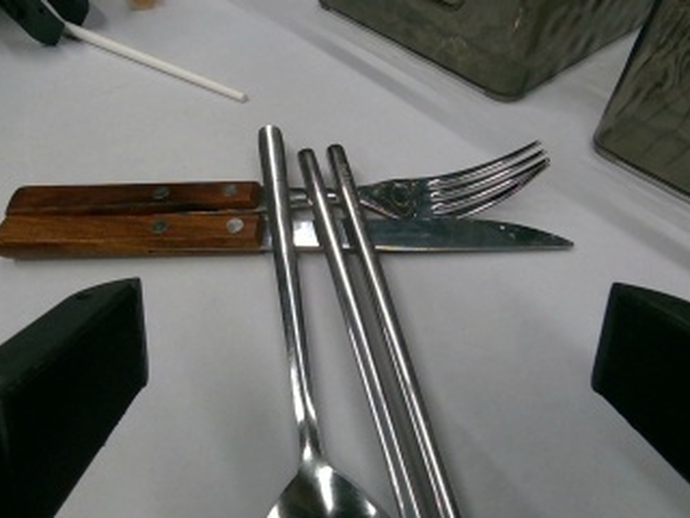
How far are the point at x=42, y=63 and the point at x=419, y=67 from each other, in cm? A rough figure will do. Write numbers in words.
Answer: Twenty-one centimetres
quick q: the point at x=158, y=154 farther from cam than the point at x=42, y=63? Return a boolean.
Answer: False
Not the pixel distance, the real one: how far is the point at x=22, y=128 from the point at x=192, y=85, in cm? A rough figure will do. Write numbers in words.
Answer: Eight centimetres
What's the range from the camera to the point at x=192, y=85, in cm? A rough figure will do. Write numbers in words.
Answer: Twenty-four centimetres
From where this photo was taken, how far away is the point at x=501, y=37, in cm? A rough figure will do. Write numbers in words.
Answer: Twenty centimetres
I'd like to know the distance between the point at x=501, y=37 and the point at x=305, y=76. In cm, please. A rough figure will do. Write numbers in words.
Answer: Nine centimetres
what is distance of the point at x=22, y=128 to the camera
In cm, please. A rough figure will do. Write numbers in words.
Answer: Twenty-two centimetres
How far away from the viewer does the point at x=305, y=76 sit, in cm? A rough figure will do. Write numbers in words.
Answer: Twenty-four centimetres
